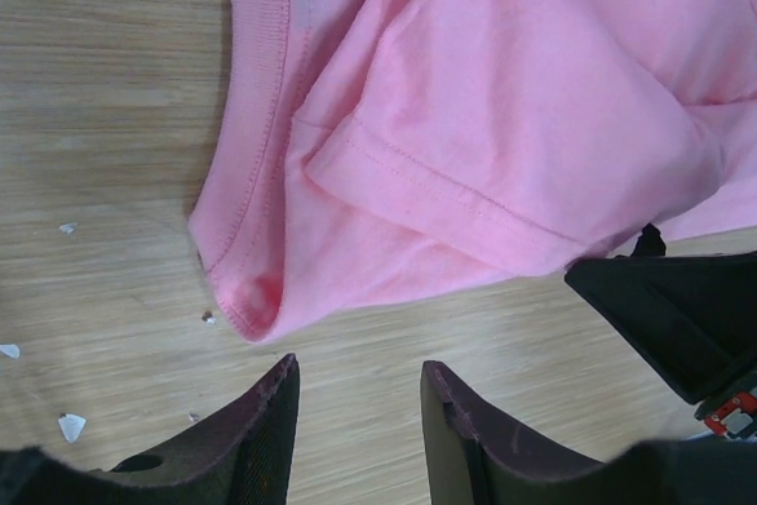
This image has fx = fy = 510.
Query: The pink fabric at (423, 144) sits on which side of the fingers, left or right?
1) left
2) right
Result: 2
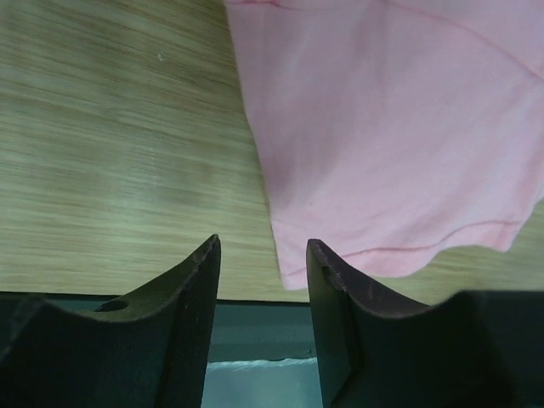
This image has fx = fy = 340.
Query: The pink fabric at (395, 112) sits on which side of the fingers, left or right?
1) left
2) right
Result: 2
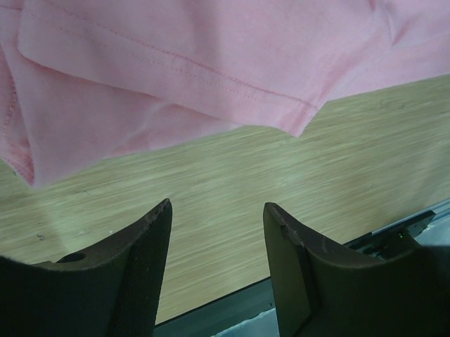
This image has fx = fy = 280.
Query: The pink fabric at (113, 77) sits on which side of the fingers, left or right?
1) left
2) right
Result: 1
